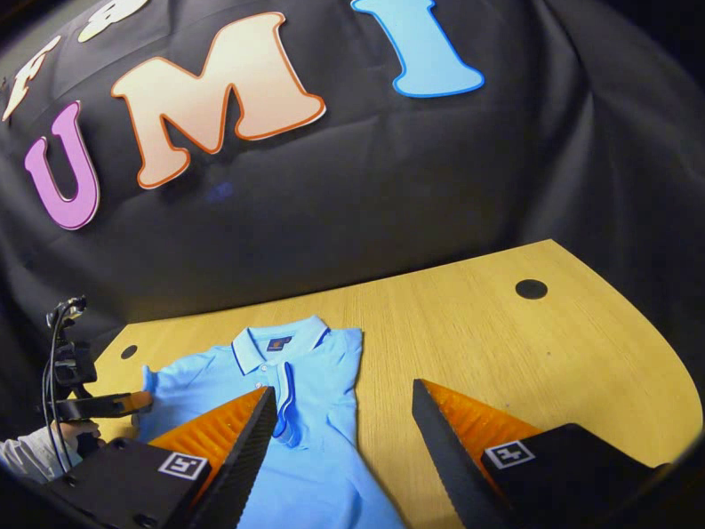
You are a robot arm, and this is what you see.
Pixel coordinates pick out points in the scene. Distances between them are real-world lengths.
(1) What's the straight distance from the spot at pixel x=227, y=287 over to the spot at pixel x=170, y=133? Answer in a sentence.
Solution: The straight-line distance between the spot at pixel x=227, y=287 and the spot at pixel x=170, y=133 is 36.0 cm.
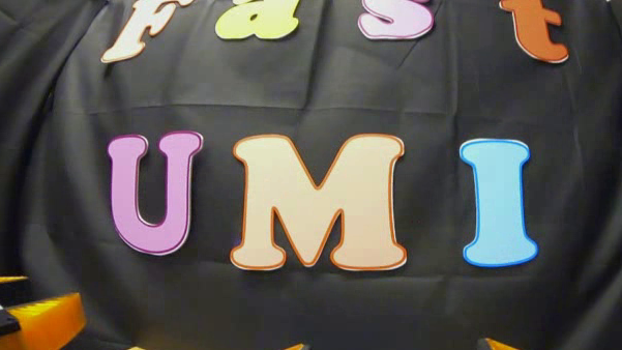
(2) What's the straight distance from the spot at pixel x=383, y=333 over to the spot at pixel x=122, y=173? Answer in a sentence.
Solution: The straight-line distance between the spot at pixel x=383, y=333 and the spot at pixel x=122, y=173 is 71.2 cm.
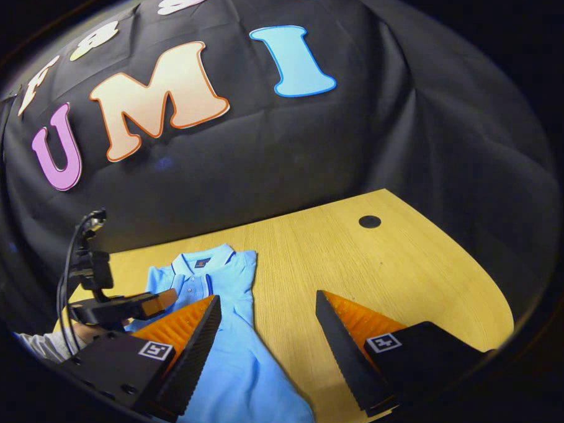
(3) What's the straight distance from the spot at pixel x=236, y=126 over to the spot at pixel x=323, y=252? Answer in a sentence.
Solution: The straight-line distance between the spot at pixel x=236, y=126 and the spot at pixel x=323, y=252 is 38.3 cm.
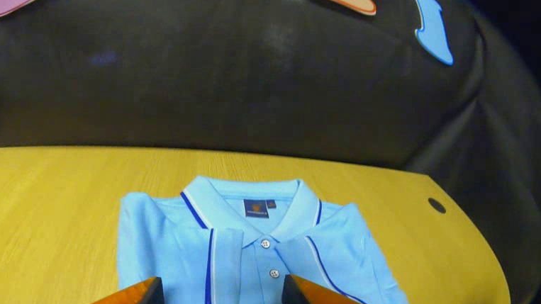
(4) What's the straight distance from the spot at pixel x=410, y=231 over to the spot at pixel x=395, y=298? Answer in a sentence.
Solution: The straight-line distance between the spot at pixel x=410, y=231 and the spot at pixel x=395, y=298 is 15.9 cm.
